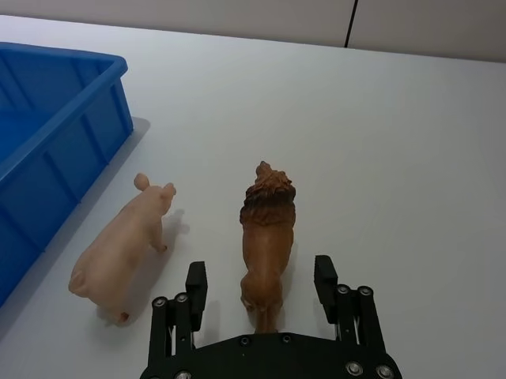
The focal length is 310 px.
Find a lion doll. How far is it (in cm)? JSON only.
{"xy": [266, 224], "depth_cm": 17.2}
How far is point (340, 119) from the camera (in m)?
0.350
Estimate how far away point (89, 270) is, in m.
0.164
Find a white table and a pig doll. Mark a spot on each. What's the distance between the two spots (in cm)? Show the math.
White table: at (410, 127), depth ≈ 34.4 cm
Pig doll: at (122, 253), depth ≈ 17.6 cm
Gap in the image plane ≈ 27.1 cm
Depth gap = 34.4 − 17.6 = 16.8 cm
Distance = √(gap in the image plane² + depth gap²) = √(27.1² + 16.8²) = 31.9 cm
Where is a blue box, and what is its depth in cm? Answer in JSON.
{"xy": [66, 59], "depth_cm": 28.3}
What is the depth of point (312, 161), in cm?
30.2
